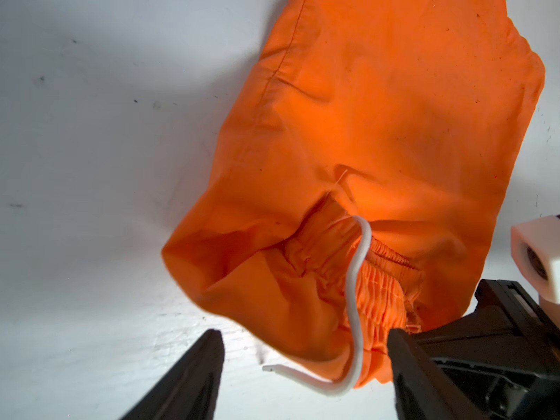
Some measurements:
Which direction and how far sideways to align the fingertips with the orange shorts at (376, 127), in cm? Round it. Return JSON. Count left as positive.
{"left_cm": -6}
